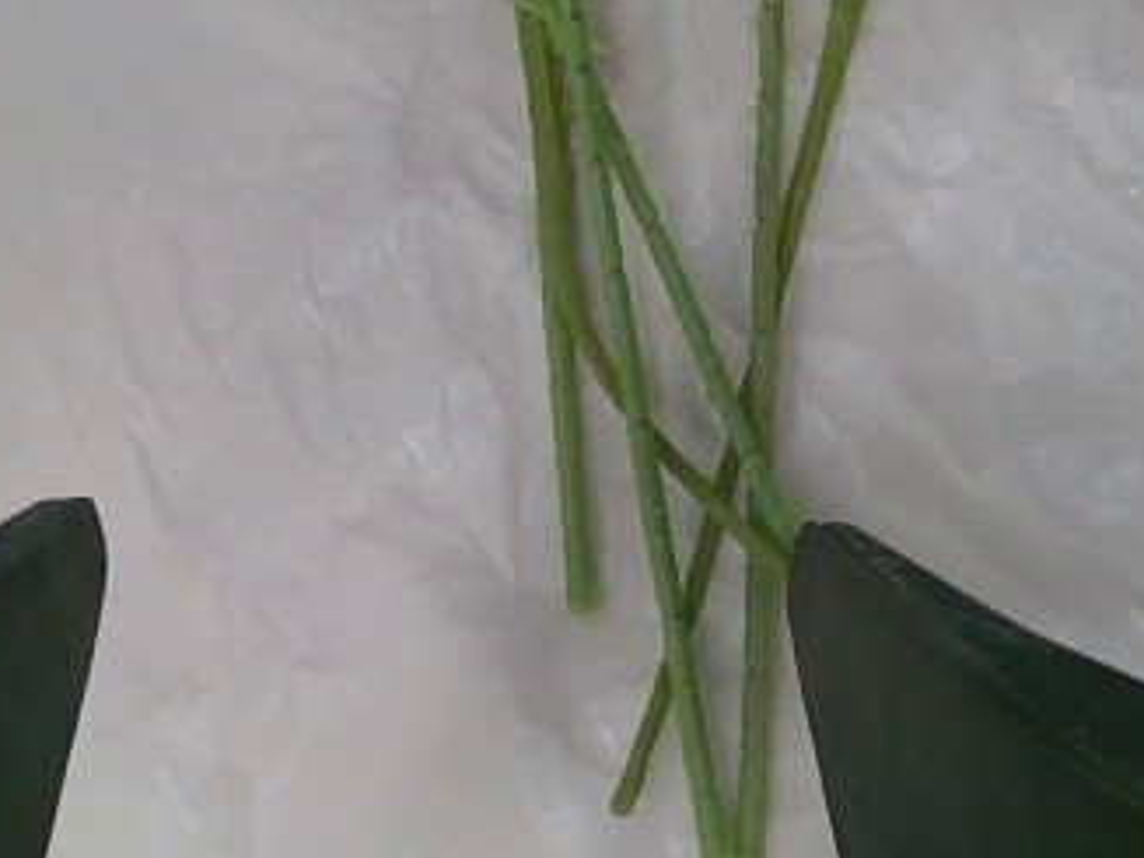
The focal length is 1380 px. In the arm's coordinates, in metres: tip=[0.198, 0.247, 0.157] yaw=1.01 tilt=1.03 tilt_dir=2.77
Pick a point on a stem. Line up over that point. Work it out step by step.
Stem: pixel (757, 716)
Where the gripper would land: (640, 556)
Error right in the image ≈ 0.021 m
Error up in the image ≈ -0.031 m
Image right, in the arm's axes = (cos(yaw), sin(yaw)) = (cos(1.01), sin(1.01)) = (0.532, 0.847)
Image up, in the arm's axes = (-sin(yaw), cos(yaw)) = (-0.847, 0.532)
Move = error right × image right + error up × image up = 0.021 × (0.532, 0.847) + (-0.031) × (-0.847, 0.532) = (0.037, 0.001) m
Target = tip + move = (0.198, 0.247) + (0.037, 0.001) = (0.235, 0.248) m
Distance to move = √(0.037² + 0.001²) = 0.037 m
Lined up before the move (within 0.02 m)? 0.037 ≥ 0.02, so no
